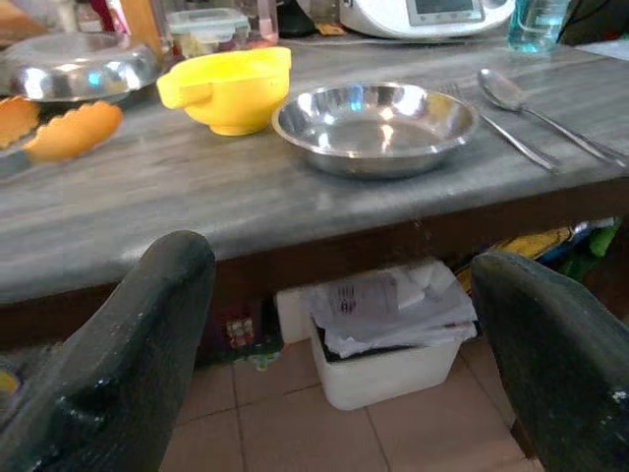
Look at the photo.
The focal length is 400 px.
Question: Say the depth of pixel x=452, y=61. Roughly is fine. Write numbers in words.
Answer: fifty-five centimetres

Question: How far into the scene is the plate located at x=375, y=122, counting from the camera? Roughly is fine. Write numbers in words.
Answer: thirty-four centimetres

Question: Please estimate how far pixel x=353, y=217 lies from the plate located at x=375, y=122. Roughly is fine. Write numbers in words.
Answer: twelve centimetres

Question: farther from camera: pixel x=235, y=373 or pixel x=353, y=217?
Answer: pixel x=235, y=373

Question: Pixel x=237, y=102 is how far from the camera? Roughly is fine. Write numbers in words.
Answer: thirty-three centimetres

